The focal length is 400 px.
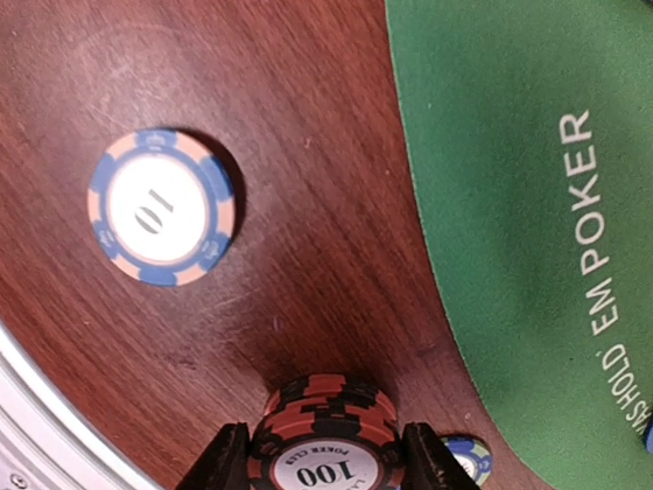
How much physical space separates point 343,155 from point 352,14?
0.113 ft

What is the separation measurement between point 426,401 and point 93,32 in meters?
0.14

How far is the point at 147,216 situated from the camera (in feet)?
0.29

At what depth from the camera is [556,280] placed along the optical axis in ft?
0.33

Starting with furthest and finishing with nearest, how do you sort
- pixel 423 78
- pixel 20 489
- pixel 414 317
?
pixel 20 489
pixel 414 317
pixel 423 78

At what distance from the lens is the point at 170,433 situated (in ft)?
0.39

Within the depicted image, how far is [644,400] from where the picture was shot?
0.12m

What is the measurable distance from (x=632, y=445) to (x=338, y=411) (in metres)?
0.15

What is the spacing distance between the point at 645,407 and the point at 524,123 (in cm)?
13.6

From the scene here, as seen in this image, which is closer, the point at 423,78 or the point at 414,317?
the point at 423,78

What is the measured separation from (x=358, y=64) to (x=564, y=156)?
5.9cm

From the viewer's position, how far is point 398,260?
101 mm

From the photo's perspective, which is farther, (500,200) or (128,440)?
(128,440)

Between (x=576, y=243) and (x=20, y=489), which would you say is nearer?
(x=576, y=243)

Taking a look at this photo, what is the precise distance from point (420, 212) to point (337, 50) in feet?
0.14

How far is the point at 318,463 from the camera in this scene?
8.6 centimetres

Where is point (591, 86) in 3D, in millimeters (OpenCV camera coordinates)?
(71, -42, 84)

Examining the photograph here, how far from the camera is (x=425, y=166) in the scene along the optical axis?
9.1 cm

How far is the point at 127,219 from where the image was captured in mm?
90

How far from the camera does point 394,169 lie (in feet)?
0.31

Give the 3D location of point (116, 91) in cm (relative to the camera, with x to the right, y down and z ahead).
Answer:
(-5.4, -3.9, 8.6)

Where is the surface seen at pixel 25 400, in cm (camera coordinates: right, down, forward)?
(-12.0, 6.3, 11.8)

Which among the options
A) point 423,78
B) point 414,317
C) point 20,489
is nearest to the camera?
point 423,78
